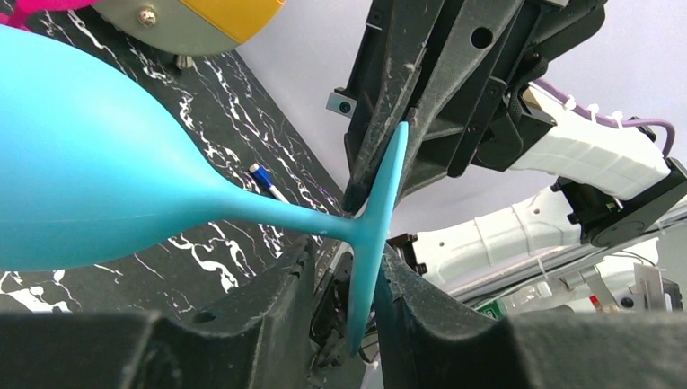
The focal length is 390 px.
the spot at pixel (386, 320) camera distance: 10 centimetres.
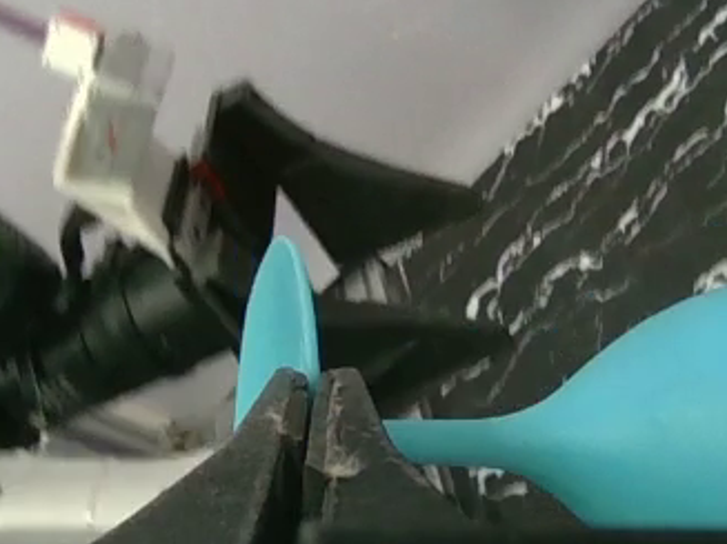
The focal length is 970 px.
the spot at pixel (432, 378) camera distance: 37 centimetres.
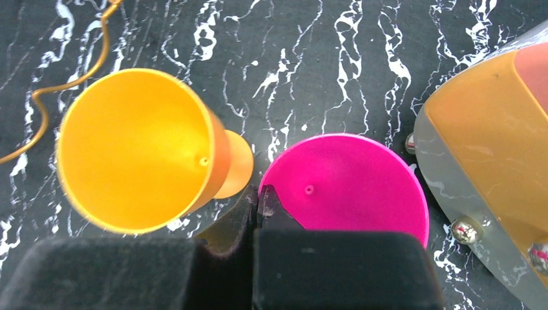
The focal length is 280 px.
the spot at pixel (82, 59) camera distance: 32 centimetres.
